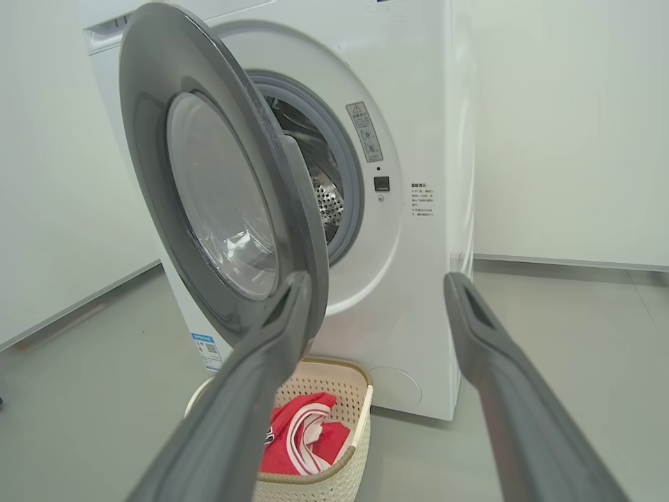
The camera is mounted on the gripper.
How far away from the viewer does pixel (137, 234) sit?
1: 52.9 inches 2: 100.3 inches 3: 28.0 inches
1
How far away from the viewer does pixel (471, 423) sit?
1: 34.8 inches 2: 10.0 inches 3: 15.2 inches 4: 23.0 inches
4
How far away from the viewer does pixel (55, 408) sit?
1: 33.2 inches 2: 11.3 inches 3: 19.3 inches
1
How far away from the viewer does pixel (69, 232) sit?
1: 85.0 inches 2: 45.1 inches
2
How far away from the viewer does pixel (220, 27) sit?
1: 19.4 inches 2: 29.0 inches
1
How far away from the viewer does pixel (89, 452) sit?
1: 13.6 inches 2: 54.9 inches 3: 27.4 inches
3
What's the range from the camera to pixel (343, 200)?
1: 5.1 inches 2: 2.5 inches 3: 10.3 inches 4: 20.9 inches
4
